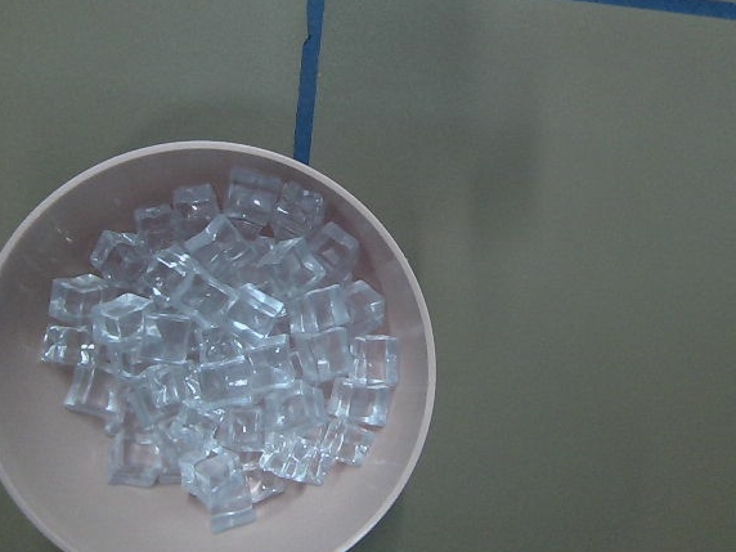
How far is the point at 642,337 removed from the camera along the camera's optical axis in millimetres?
368

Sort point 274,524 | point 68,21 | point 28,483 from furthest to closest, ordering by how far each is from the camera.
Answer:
point 68,21
point 274,524
point 28,483

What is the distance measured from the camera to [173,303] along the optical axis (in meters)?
0.298

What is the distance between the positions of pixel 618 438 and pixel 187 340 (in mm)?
265

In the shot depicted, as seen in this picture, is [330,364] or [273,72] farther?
[273,72]

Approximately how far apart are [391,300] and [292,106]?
132 mm

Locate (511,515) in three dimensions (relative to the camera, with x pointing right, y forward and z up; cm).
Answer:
(8.8, 37.0, -14.8)

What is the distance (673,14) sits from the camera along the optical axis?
1.164 ft

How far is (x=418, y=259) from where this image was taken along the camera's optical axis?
1.168 ft

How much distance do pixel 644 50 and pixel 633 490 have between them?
0.268 m

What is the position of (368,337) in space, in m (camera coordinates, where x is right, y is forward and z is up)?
(0.000, 0.309, -0.032)

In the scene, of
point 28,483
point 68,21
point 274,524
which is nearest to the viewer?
point 28,483

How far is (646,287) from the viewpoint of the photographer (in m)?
0.366

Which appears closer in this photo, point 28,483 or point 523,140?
point 28,483

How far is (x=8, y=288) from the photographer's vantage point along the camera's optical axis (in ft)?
0.859

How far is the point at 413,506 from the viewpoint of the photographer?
36.6cm

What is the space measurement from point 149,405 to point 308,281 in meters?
0.104

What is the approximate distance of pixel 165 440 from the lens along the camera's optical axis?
0.307 m

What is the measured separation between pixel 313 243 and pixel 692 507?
293 millimetres

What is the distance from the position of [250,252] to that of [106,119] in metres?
0.130

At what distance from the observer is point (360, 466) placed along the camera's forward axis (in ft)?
1.016

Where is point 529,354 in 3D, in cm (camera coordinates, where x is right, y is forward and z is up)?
(9.8, 36.4, -4.8)
